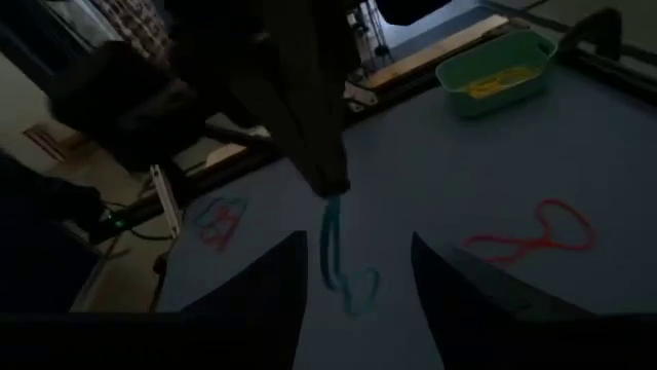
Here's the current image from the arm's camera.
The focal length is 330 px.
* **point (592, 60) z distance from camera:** 47.6 centimeters
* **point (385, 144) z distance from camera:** 56.0 centimeters
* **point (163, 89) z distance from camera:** 16.2 centimeters
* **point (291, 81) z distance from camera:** 11.9 centimeters
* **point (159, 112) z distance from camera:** 16.4 centimeters
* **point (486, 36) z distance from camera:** 65.9 centimeters
